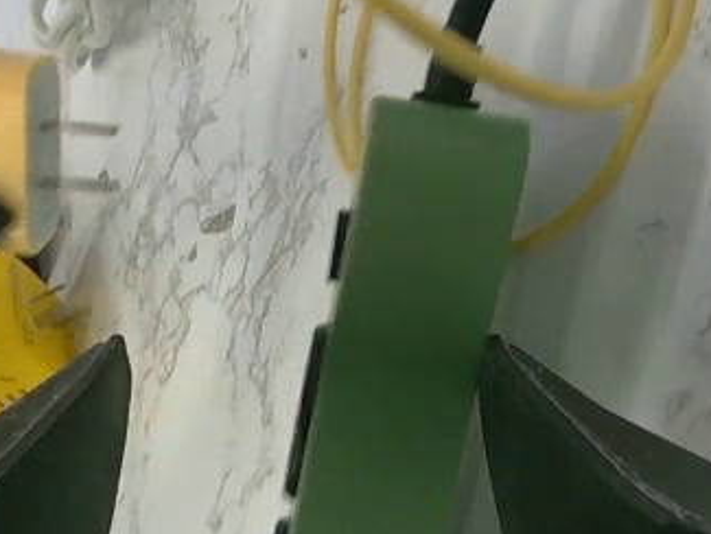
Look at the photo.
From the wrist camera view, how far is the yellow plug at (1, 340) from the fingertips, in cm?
25.9 centimetres
